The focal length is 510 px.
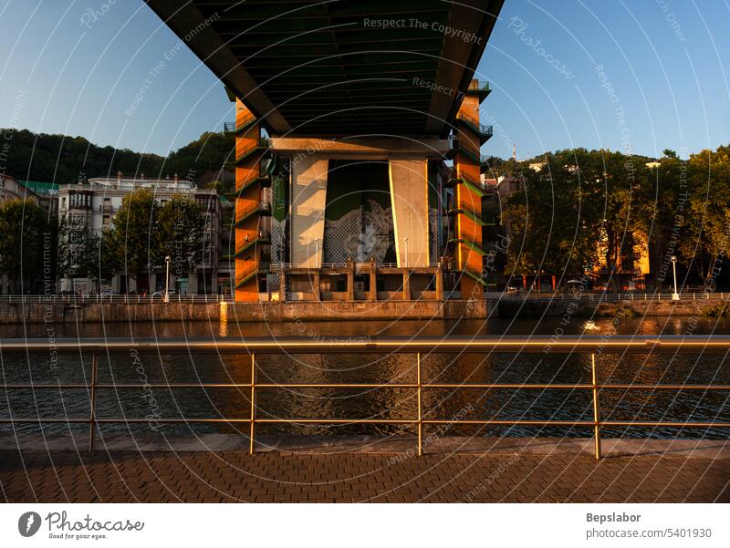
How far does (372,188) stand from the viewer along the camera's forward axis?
216 feet

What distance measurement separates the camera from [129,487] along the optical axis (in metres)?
4.45

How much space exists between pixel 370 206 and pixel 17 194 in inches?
1925

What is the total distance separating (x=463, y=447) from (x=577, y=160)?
2370 inches

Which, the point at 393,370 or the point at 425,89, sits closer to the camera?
the point at 393,370

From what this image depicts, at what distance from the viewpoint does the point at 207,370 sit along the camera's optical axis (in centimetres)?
2044

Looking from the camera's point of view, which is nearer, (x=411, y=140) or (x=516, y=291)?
(x=411, y=140)

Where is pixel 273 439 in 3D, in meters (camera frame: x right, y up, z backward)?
(-1.07, -1.94, -5.95)

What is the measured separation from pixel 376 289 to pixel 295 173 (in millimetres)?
15623

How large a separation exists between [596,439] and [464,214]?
5013cm

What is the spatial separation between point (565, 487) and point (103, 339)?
4.38m

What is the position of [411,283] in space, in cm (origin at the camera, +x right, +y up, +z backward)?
(499, -99, -5509)

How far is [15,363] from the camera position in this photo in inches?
904

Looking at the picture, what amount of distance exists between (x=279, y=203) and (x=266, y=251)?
608 cm

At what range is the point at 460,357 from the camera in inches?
918

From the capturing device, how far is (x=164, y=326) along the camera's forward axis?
4419 centimetres

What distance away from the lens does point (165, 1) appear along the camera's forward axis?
2423 centimetres

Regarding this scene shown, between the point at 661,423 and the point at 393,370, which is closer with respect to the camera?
the point at 661,423

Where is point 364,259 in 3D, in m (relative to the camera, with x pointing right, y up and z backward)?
(-0.06, 1.88, -65.38)

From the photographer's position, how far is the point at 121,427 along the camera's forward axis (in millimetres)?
11383

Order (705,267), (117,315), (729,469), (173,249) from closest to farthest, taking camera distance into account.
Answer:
1. (729,469)
2. (117,315)
3. (173,249)
4. (705,267)

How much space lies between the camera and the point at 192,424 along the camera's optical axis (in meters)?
12.0

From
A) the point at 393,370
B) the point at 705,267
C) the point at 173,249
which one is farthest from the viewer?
the point at 705,267
